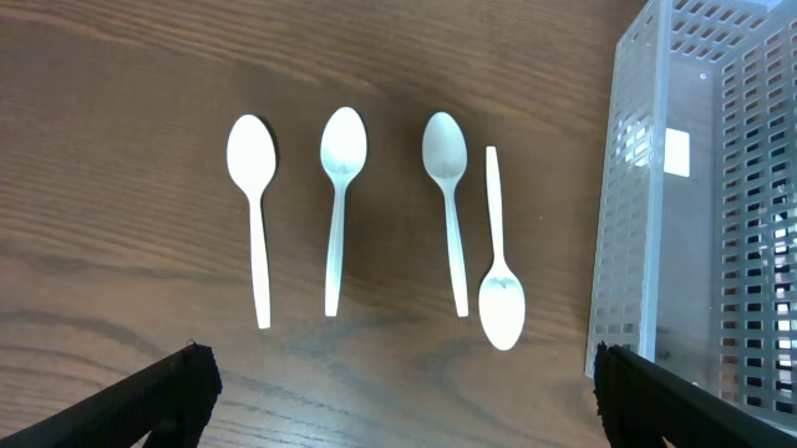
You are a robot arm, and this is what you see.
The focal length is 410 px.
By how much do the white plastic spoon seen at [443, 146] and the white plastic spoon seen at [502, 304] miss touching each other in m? 0.009
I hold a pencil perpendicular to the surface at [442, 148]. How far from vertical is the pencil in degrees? 9
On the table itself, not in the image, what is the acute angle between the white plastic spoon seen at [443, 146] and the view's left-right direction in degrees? 90
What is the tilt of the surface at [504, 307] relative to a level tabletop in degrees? 8
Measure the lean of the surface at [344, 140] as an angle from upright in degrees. 85
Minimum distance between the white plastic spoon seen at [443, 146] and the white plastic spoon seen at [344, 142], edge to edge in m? 0.046
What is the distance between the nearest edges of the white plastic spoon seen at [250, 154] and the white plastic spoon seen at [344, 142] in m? 0.035
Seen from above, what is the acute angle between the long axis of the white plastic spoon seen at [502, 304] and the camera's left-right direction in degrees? 90
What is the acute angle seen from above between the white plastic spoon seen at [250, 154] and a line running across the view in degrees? 85
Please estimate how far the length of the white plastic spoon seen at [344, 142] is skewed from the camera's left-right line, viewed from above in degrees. 85
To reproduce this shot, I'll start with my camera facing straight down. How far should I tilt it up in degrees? 15
